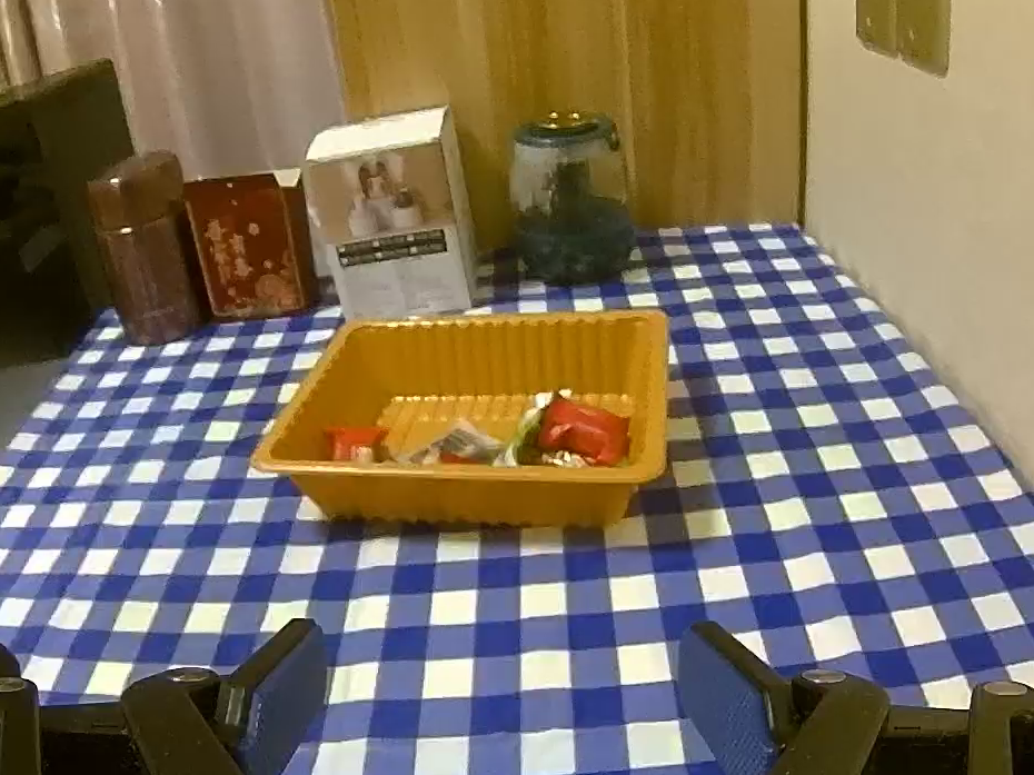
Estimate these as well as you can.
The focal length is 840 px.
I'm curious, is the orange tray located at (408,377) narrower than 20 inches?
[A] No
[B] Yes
B
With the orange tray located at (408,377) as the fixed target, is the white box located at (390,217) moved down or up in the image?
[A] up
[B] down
B
